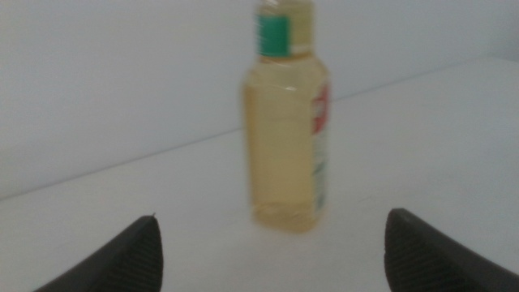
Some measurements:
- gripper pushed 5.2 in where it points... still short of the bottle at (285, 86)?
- Yes.
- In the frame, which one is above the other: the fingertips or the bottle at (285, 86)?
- The bottle at (285, 86).
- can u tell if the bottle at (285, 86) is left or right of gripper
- Right.
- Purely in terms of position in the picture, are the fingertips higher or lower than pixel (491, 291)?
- Higher.
